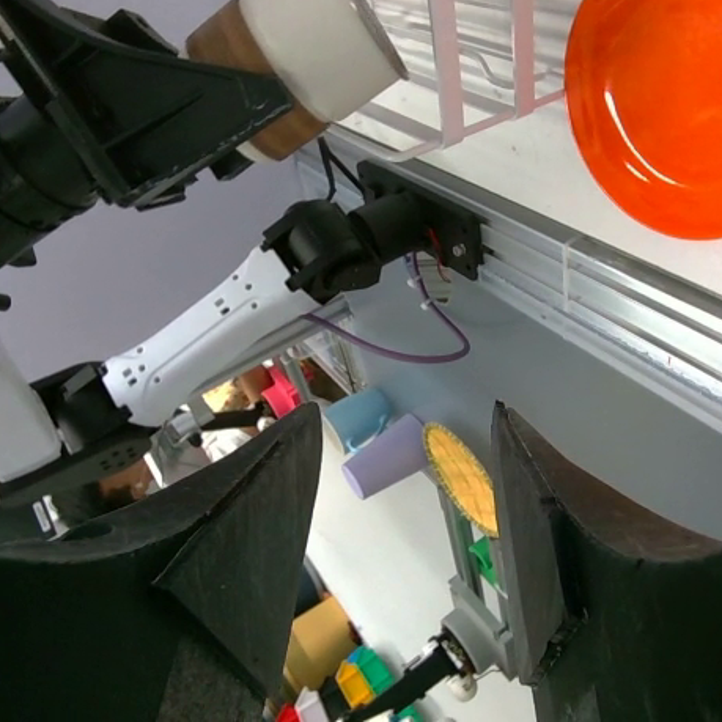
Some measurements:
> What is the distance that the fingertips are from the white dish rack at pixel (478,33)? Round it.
0.37 m
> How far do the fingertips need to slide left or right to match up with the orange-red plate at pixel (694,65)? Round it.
Right by 0.14 m
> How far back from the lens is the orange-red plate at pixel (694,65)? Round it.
0.31 m
